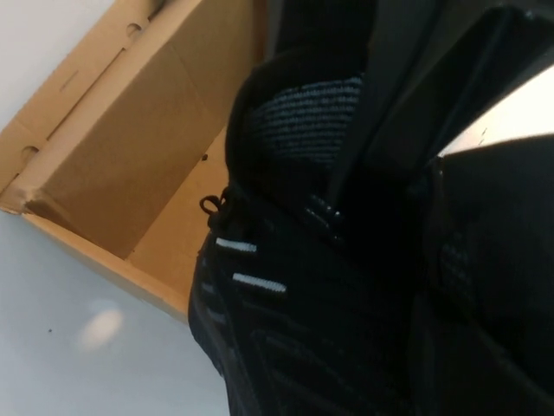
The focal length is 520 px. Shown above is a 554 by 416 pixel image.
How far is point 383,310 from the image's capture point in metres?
0.143

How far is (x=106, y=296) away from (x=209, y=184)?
14.1cm

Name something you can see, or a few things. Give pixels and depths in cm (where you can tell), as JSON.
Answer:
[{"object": "shoe", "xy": [286, 287], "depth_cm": 15.7}, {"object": "box", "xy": [148, 156]}]

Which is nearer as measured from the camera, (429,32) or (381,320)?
(429,32)

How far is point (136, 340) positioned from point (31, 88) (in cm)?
34.1

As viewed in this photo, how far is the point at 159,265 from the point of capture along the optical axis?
0.476m

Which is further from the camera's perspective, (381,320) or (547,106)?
(547,106)

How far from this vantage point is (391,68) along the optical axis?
11.3cm

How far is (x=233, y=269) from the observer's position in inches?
6.85

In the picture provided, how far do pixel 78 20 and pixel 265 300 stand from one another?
22.44 inches

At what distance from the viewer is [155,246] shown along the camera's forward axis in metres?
0.489

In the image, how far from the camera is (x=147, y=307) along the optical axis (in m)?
0.468

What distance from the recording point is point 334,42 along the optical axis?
0.488ft

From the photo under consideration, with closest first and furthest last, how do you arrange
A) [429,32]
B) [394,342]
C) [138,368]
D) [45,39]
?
[429,32] → [394,342] → [138,368] → [45,39]

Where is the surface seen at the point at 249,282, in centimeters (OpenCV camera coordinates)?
(-0.8, 2.0, 16.7)

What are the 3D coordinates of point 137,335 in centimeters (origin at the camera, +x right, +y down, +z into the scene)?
(-11.9, 10.1, 45.8)

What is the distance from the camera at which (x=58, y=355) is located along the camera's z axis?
46.9cm

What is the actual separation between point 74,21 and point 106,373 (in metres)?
0.405
